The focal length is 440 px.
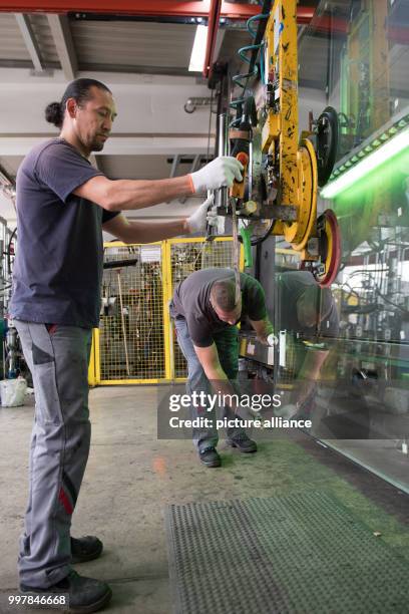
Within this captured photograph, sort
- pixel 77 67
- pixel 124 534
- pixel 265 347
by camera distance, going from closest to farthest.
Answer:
pixel 124 534 < pixel 265 347 < pixel 77 67

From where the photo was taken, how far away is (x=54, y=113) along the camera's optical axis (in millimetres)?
1684

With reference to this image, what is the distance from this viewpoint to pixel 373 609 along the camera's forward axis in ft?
4.45

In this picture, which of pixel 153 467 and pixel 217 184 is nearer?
pixel 217 184

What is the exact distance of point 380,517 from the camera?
2.03m

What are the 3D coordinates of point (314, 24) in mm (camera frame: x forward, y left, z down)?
(3018, -749, -1925)

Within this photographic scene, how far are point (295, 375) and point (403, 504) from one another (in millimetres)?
1163

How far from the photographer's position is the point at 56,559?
1412 mm

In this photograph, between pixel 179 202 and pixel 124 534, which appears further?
pixel 179 202

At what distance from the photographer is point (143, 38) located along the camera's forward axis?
4707 millimetres

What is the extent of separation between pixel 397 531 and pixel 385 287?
45.4 inches

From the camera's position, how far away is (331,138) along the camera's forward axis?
8.07ft

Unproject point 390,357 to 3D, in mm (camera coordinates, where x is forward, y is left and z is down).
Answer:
(2203, -926, 252)

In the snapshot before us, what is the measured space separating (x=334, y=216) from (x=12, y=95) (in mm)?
4754

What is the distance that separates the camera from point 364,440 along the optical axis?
104 inches

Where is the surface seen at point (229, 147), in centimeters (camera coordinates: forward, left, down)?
(225, -13, -81)

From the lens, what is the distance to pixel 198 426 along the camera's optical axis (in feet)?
9.35

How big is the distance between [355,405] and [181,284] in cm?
137

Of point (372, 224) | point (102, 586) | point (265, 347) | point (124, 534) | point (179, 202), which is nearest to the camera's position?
point (102, 586)

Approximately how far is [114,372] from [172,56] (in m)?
3.96

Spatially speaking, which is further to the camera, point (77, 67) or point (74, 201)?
point (77, 67)

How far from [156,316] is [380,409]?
3.99 metres

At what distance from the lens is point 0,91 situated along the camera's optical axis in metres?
5.38
